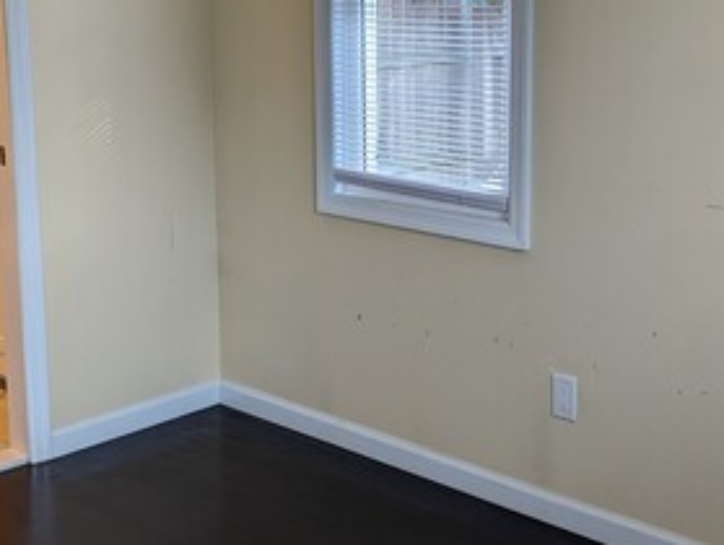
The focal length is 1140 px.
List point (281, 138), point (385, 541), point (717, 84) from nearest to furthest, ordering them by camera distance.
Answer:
point (717, 84) < point (385, 541) < point (281, 138)

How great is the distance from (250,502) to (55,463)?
0.71 meters

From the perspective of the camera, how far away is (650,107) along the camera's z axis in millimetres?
2734

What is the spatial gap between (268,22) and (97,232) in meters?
0.87

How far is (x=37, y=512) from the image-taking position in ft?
10.9

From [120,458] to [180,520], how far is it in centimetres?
51

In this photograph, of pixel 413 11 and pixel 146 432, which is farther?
pixel 146 432

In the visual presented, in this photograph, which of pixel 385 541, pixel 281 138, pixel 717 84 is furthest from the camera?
pixel 281 138

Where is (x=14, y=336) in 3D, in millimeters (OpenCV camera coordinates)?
(-1078, 193, 3591)

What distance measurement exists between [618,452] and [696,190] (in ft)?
2.41

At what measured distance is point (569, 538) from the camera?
310 centimetres

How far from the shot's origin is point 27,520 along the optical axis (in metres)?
3.28

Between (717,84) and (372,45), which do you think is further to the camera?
(372,45)

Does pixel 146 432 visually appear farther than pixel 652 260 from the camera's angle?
Yes

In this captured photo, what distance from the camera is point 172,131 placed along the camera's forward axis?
12.5 feet

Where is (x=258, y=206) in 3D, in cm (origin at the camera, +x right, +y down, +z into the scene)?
(-35, -23, 384)

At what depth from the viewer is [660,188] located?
2.76 m

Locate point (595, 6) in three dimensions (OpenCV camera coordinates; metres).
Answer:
(0.58, -0.66, 2.78)

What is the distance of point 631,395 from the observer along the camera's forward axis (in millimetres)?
2928

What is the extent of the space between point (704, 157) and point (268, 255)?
5.40 feet

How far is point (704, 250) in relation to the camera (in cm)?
270

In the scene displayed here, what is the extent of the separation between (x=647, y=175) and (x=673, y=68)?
0.27 m

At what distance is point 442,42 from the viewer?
319 cm
